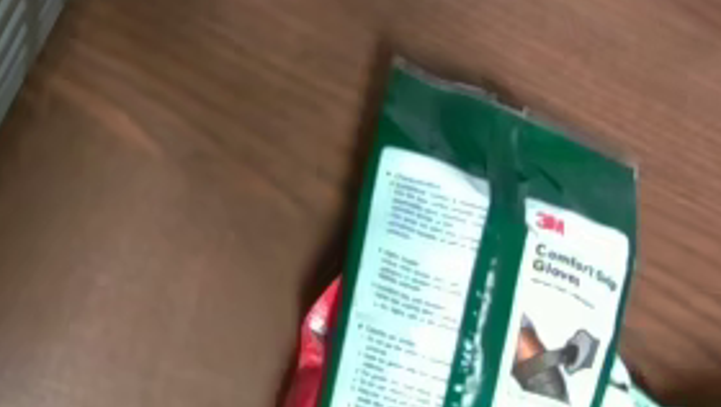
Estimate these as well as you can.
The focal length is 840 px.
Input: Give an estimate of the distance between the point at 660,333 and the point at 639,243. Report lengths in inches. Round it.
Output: 2 inches
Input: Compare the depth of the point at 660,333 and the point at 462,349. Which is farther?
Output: the point at 660,333
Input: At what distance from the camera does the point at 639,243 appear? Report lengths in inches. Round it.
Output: 18 inches
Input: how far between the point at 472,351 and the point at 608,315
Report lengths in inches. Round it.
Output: 3 inches
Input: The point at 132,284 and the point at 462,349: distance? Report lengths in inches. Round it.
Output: 6 inches
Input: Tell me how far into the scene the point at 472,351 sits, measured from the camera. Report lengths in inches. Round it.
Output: 14 inches
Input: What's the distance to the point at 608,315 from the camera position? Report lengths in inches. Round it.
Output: 16 inches
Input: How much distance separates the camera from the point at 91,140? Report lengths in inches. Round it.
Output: 15 inches
